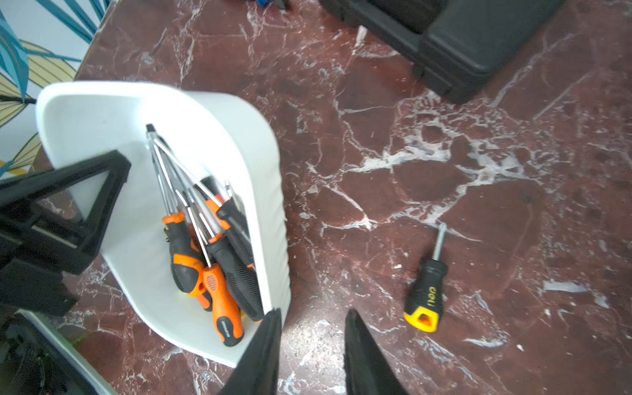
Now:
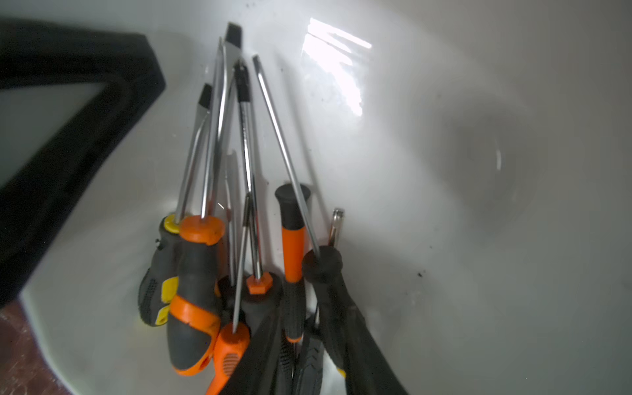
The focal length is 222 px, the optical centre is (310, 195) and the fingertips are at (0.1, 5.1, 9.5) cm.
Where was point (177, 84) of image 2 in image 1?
[139, 161]
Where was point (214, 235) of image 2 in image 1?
[177, 217]
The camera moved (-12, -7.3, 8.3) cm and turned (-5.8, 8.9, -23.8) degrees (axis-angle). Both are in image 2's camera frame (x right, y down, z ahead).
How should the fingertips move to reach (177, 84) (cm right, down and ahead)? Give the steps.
Match in image 1: (139, 161)
Lens distortion: small, but non-square pixels can throw off triangulation
Estimated depth ≈ 9.3 cm
Right of the camera ≈ -5.6 cm
Down from the camera ≈ -4.3 cm
From the fingertips = (right, down, depth) - fingertips = (-5.6, -4.3, 9.3) - (0.1, 5.1, 9.5) = (-5.7, -9.4, -0.2) cm
If I closed now, would that point be between the fingertips? no
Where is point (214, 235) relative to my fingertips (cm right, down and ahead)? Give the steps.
Match in image 1: (177, 217)
Lens distortion: small
With the camera's turn undone = (177, 217) rotated by (5.8, -8.9, 23.8) degrees = (132, 126)
Disparity in y = 126 - 235 = -109 px
Pixels from centre = 126 - 195 = -69 px
Depth = (focal length × move down - pixels from centre × move ahead) / disparity = (222 × (-7.3) - (-69) × 8.3) / (-109) = (-1620.6 - (-572.7)) / (-109) = -1047.9 / (-109) = 9.6 cm
Right of the camera = (x - centre x) × depth / focal length = (214 - 310) × 9.6 / 222 = -4.2 cm
Down from the camera = (y - centre y) × depth / focal length = (235 - 195) × 9.6 / 222 = 1.7 cm
From the fingertips = (right, down, depth) - fingertips = (-4.2, 1.7, 9.6) - (0.1, 5.1, 9.5) = (-4.3, -3.4, 0.1) cm
If I closed now, would that point be between the fingertips? no
